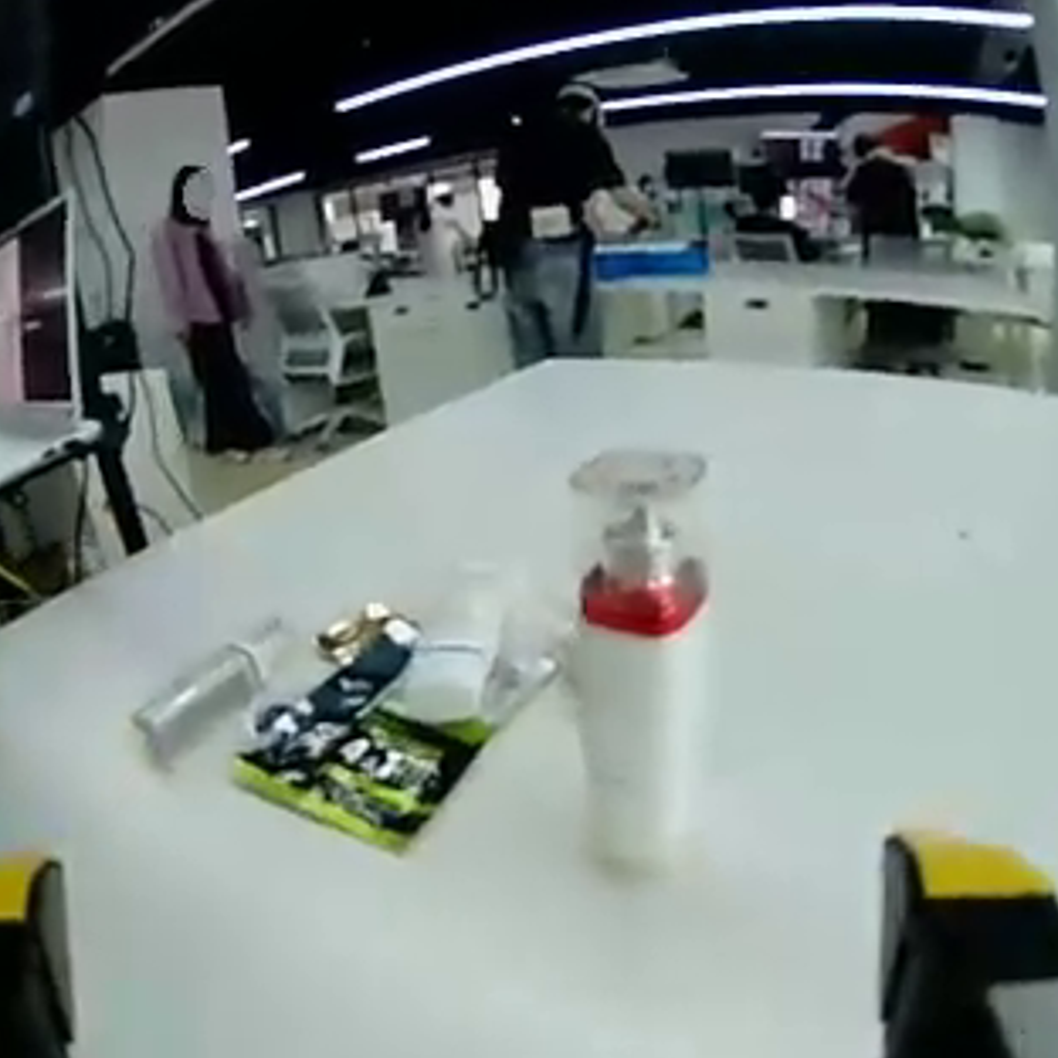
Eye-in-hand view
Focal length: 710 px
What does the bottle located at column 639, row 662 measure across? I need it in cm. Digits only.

4.5

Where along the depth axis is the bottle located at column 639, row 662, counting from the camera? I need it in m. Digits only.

0.222

